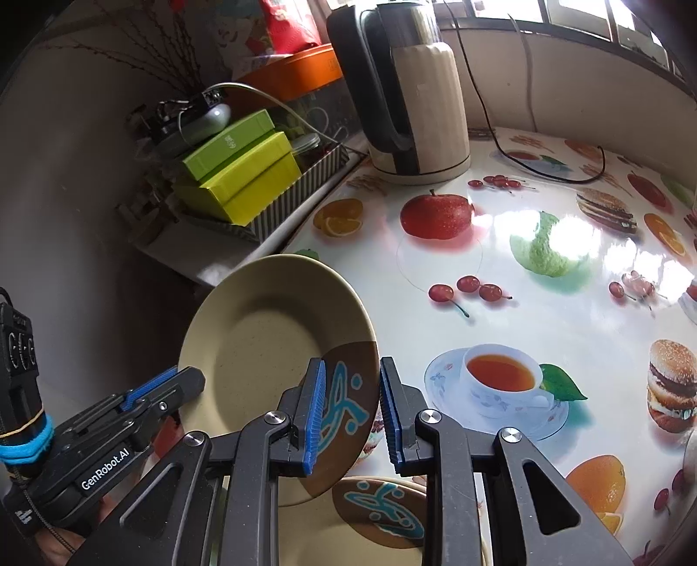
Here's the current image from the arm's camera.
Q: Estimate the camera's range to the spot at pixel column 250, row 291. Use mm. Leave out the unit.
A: 168
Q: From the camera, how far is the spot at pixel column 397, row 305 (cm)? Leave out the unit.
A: 22.0
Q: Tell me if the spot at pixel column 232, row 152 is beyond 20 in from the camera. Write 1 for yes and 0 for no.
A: 0
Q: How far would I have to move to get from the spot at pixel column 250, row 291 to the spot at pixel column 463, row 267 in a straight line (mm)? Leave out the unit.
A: 175
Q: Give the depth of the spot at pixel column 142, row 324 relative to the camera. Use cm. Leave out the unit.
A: 74.8
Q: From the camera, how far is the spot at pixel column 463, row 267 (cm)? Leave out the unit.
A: 22.0
